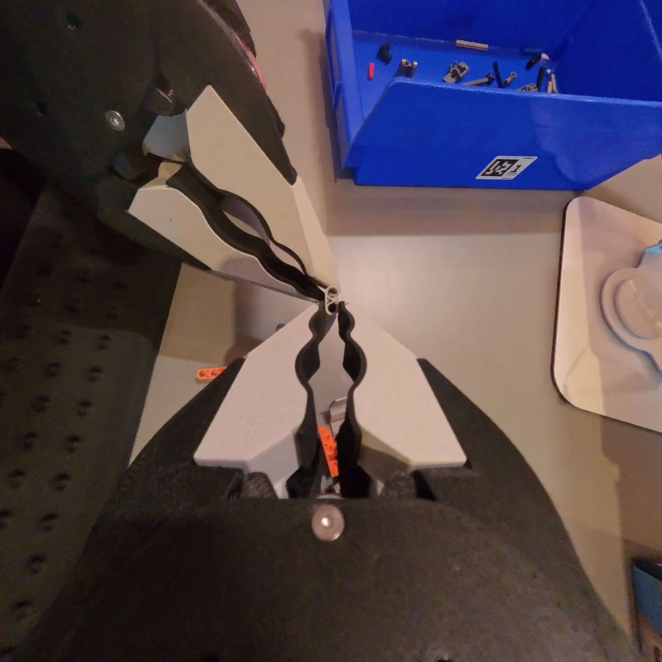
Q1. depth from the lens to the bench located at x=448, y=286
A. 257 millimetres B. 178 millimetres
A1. A

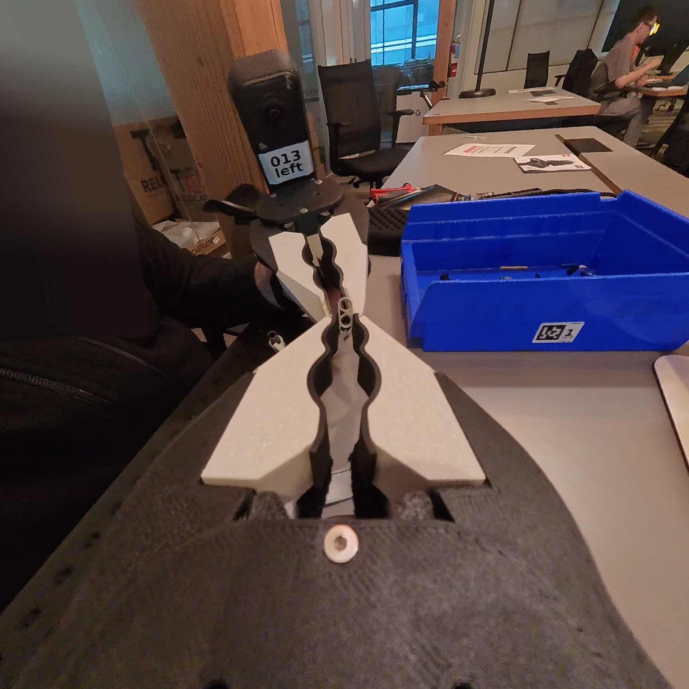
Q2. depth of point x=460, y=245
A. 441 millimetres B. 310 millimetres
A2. A

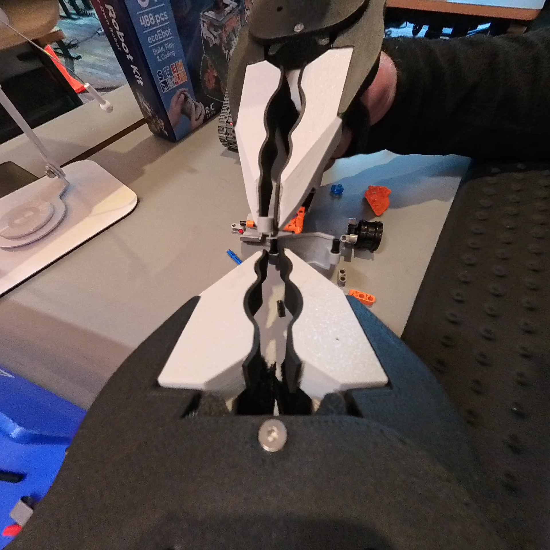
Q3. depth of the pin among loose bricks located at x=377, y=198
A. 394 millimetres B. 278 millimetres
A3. B

